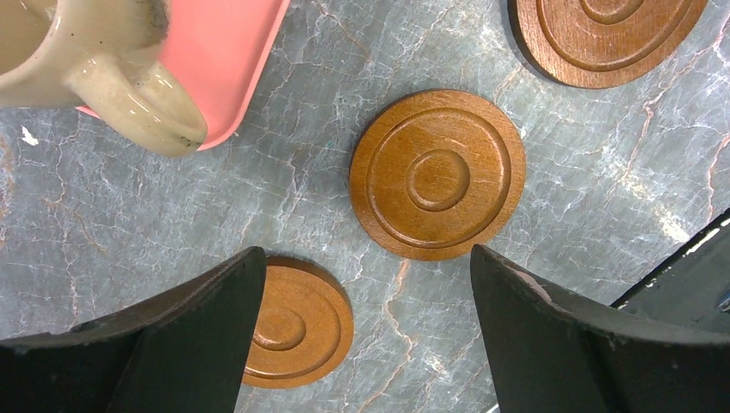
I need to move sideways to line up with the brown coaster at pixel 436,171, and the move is 1.7 inches right.
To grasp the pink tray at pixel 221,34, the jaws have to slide left.
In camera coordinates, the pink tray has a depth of 7.6 inches.
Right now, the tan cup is 4.8 inches from the gripper tips.
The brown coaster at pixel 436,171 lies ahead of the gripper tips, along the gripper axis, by 3.3 inches.
